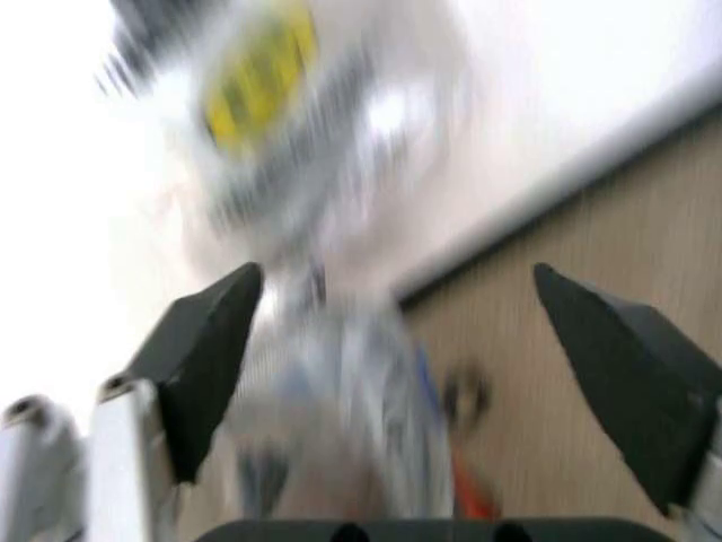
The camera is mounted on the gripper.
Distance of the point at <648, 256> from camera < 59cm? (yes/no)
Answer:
yes
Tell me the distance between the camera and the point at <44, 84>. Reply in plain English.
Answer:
About 37.4cm from the camera.
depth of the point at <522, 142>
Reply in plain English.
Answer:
Roughly 44.4cm from the viewpoint.
